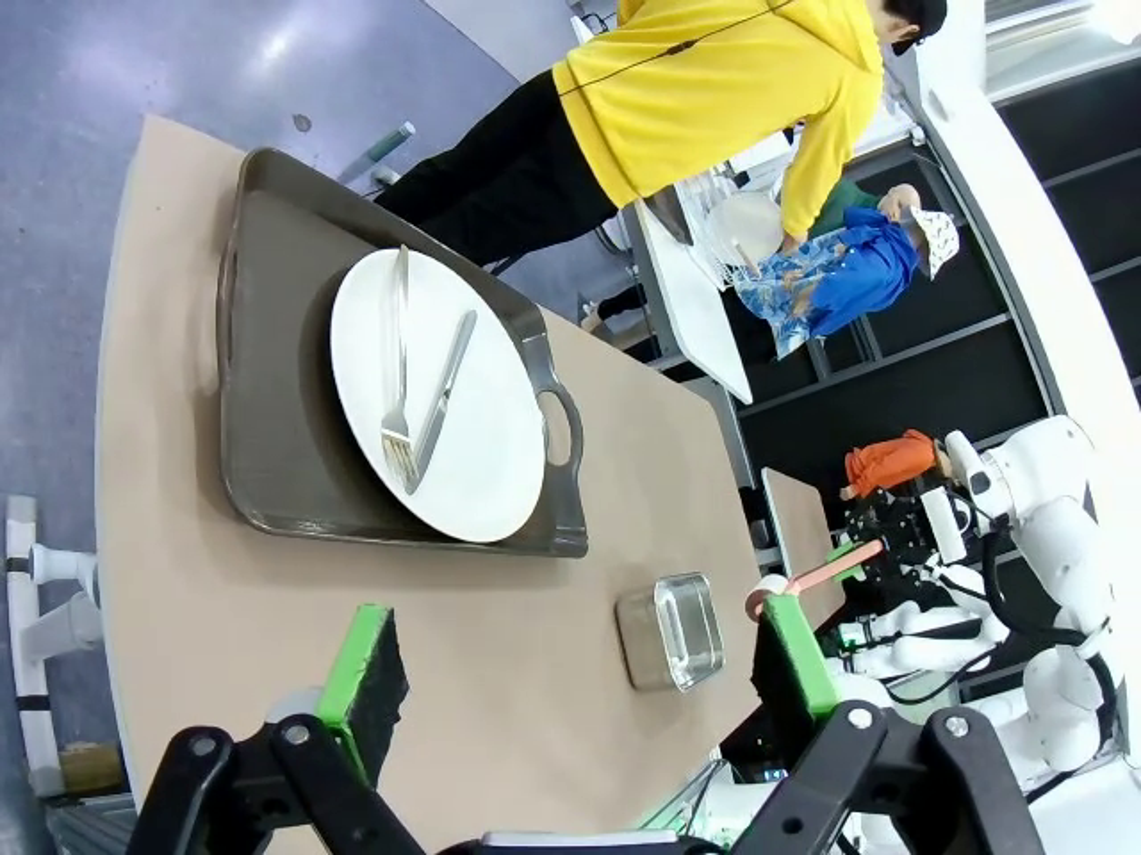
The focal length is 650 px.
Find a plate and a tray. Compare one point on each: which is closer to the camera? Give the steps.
Plate: pixel (482, 485), depth: about 53.0 cm
Tray: pixel (298, 480), depth: about 38.5 cm
Comparison: 38.5 < 53.0
Answer: tray
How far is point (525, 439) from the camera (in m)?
0.601
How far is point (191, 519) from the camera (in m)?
0.313
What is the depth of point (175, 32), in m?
1.370
